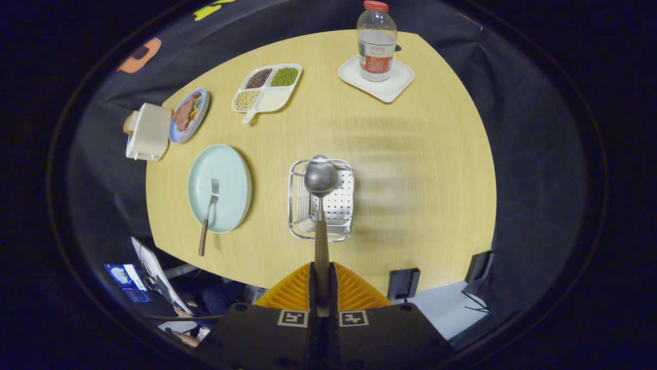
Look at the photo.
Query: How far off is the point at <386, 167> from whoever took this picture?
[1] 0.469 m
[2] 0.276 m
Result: 2
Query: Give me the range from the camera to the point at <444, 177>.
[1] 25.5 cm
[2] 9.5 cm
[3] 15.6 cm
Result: 1
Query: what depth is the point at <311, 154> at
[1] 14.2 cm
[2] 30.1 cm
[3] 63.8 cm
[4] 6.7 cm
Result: 2
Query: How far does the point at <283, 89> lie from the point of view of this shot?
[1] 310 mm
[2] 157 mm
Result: 1
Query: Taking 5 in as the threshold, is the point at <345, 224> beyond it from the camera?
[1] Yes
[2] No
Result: 1
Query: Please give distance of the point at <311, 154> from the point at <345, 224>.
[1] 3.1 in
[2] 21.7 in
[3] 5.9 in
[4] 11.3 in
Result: 3
